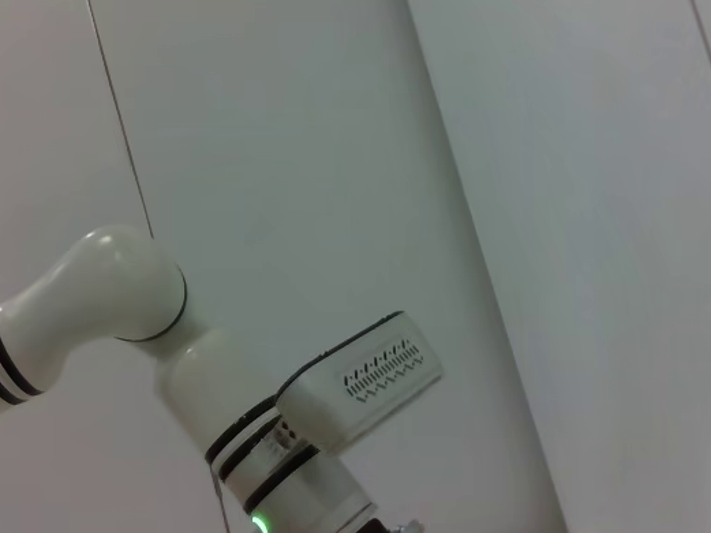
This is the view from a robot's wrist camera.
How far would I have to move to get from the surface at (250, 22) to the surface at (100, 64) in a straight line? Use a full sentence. distance from the surface at (250, 22) to the surface at (100, 64) is roughly 18.5cm
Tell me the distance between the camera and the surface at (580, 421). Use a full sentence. The surface at (580, 421) lies at roughly 90.6cm from the camera.
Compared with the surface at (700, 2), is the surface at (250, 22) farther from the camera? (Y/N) Y
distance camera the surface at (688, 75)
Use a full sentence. From the viewpoint of this photo, the surface at (688, 75) is 67.7cm away.
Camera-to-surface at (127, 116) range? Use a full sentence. Along the camera's viewing axis, the surface at (127, 116) is 94.6cm out.
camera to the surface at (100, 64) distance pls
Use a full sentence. As far as I can tell, the surface at (100, 64) is 94.2cm from the camera.
